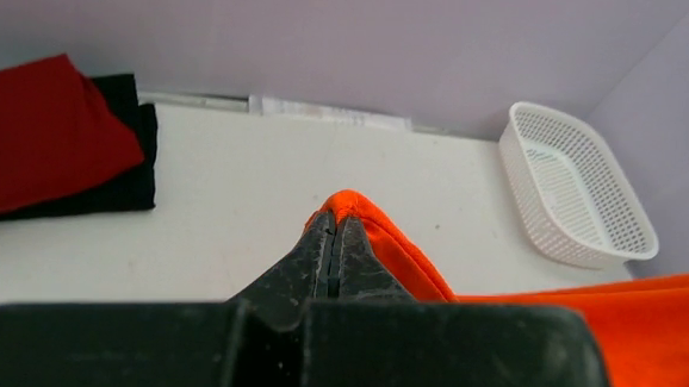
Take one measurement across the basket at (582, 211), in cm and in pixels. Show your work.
Real span ≈ 35.4 cm
Edges: (525, 102), (607, 264)
Span in the image = √((607 − 525)² + (264 − 102)²) = 182 px
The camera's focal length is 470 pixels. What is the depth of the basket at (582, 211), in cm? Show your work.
Depth = focal length × real span ÷ span in the image = 470 × 35.4 ÷ 182 = 91.4 cm
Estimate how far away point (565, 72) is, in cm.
92.8
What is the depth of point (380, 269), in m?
0.098
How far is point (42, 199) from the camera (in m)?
0.516
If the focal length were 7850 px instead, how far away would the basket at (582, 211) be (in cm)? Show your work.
Depth = focal length × real span ÷ span in the image = 7850 × 35.4 ÷ 182 = 1526.9 cm
